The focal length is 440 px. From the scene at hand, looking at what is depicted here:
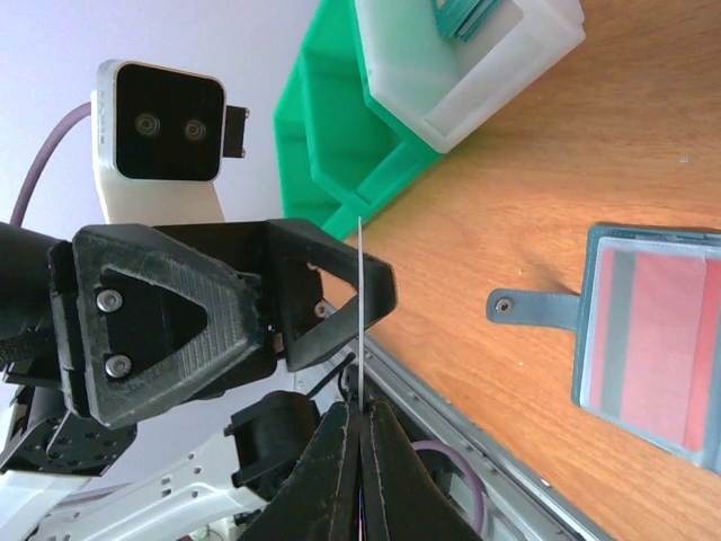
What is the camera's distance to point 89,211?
1.851 feet

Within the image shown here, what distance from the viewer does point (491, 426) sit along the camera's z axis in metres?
0.324

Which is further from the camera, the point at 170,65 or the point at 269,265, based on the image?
the point at 170,65

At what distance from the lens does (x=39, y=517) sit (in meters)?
0.292

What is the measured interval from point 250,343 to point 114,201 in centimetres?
10.7

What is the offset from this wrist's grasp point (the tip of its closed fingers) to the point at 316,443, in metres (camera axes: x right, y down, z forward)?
(-0.007, -0.005, -0.023)

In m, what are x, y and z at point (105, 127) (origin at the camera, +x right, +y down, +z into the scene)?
(-0.094, -0.052, 0.164)

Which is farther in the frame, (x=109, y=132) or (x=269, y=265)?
(x=269, y=265)

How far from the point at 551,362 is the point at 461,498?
15.6cm

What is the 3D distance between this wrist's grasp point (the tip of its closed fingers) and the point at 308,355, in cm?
8.5

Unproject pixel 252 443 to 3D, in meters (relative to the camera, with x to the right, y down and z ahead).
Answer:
(-0.090, 0.152, 0.380)

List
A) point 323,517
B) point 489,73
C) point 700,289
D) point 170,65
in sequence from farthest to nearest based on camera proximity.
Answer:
point 170,65 > point 489,73 > point 700,289 > point 323,517

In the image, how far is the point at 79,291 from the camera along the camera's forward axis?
14.2 centimetres

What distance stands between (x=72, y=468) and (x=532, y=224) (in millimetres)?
318

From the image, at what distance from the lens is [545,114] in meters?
0.271

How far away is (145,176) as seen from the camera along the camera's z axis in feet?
0.573

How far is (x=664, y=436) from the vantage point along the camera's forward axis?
7.99 inches

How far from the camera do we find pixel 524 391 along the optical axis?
29.5cm

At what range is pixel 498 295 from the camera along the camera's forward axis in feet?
0.839

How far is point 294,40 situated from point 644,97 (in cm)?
51.0

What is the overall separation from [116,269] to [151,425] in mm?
640

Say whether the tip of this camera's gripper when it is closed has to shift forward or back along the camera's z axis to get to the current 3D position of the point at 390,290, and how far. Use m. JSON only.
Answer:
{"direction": "forward", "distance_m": 0.044}

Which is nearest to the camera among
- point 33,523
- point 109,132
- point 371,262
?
point 371,262

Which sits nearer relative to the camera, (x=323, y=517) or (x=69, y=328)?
(x=323, y=517)

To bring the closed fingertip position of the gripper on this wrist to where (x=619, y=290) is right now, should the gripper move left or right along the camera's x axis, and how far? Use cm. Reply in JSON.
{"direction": "right", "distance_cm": 13.1}

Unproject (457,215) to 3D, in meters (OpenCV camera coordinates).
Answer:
(0.080, -0.041, 0.352)

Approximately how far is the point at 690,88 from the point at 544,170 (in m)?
0.085
